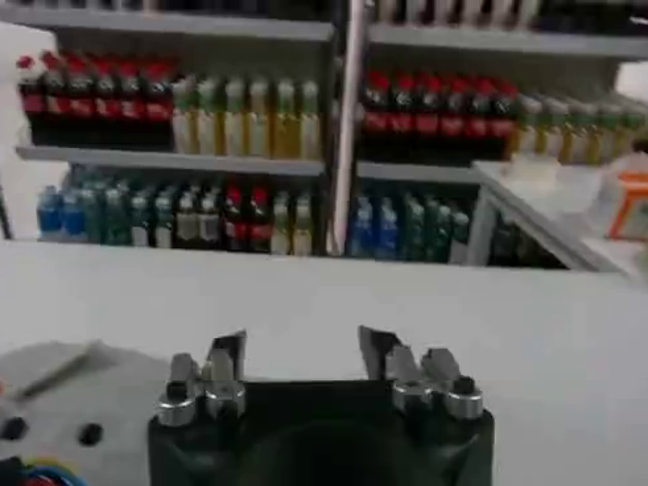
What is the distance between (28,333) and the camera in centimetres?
37.5

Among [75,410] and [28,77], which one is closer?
[75,410]

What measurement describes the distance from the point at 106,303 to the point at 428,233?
1.085 meters

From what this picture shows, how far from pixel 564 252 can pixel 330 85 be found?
2.221ft

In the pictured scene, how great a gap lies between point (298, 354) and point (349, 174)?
32.26 inches

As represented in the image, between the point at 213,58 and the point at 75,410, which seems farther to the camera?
the point at 213,58

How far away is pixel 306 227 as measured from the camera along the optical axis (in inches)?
52.90

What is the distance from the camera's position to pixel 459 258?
4.520 ft

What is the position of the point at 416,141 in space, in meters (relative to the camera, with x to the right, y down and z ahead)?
(0.262, -0.289, 1.280)

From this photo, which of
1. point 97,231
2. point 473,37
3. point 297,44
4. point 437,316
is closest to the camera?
point 437,316

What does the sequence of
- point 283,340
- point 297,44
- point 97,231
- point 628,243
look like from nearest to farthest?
point 283,340 < point 628,243 < point 97,231 < point 297,44

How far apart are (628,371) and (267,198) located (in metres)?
1.085

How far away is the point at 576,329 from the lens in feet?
1.522

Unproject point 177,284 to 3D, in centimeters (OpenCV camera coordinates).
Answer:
(-16.2, 4.6, 47.2)

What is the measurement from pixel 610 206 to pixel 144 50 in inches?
54.49

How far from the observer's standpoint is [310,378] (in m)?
0.362

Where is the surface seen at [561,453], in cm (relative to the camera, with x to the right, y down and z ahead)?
(16.8, 15.0, 31.7)

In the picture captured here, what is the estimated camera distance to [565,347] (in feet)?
1.420

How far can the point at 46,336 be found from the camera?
37.5cm

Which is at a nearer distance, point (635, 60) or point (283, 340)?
point (283, 340)

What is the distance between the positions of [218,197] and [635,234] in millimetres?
1062

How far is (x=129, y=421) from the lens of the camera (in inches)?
11.78

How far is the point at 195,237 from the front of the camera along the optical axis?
1330mm
